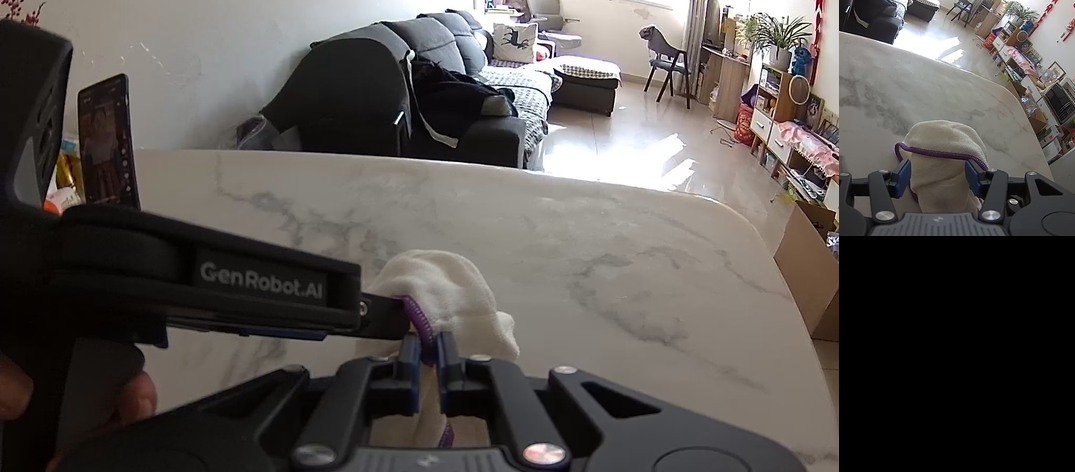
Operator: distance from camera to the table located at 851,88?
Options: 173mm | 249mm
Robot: 249mm
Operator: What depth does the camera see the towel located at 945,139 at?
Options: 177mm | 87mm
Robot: 177mm
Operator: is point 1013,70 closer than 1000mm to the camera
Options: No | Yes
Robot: No
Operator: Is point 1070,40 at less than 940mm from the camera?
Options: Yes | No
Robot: No
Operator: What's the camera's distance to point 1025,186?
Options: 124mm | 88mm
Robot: 88mm
